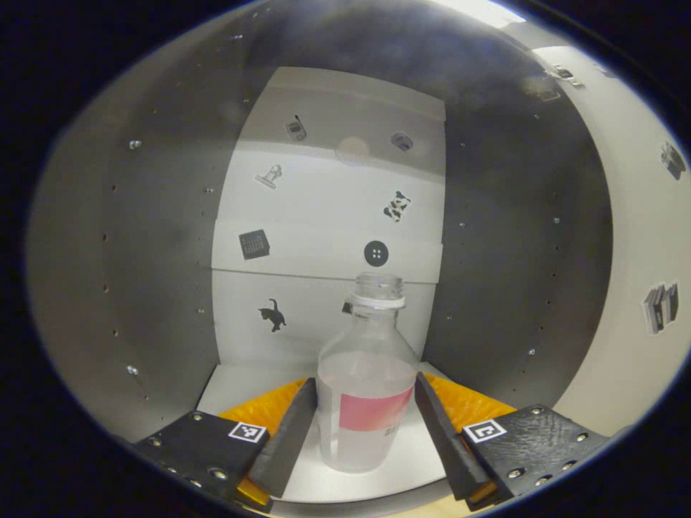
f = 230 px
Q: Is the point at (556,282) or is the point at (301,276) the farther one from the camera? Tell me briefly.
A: Farther: the point at (301,276)
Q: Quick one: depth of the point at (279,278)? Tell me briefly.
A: Approximately 0.310 meters.
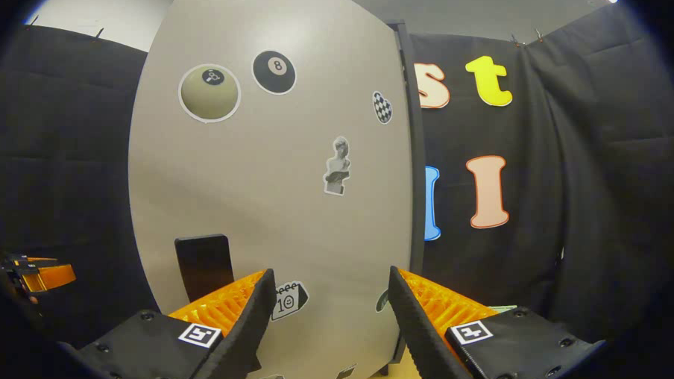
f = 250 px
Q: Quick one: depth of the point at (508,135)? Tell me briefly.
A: Approximately 0.797 meters.
